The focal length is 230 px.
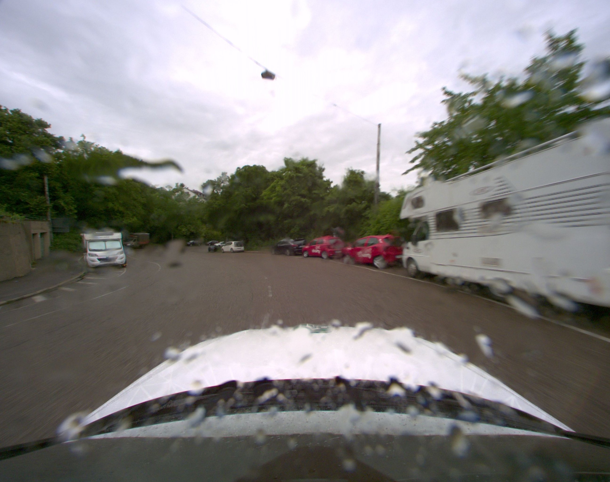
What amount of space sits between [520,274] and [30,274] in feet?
74.2

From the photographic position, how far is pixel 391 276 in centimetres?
830

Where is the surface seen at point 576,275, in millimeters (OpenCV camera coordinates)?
(4092, 542, 3495)

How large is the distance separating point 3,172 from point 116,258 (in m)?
24.0

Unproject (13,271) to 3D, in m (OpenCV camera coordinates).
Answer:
(-16.13, 1.74, 12.43)

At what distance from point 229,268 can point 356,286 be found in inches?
339

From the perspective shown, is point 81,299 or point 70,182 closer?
point 81,299

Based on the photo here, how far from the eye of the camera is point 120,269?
1529 centimetres

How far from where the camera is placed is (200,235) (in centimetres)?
6900

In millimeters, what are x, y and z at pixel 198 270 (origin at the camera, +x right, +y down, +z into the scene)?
(-6186, 1723, 12811)

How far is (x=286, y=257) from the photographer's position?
1773 centimetres

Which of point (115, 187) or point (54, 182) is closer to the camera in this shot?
point (54, 182)

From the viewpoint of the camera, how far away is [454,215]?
5.87 meters

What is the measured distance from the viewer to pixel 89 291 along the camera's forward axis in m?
8.68

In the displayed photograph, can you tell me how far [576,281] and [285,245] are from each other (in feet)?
56.7

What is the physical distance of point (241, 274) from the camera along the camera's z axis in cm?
1058

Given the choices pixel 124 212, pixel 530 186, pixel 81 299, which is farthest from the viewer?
pixel 124 212

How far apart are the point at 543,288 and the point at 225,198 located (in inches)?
1384

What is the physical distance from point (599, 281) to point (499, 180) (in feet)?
7.41

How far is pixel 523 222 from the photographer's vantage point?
421cm

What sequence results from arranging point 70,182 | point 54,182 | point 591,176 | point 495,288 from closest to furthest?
point 591,176
point 495,288
point 54,182
point 70,182

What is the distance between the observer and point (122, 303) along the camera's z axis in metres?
6.34

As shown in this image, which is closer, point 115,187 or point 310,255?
point 310,255
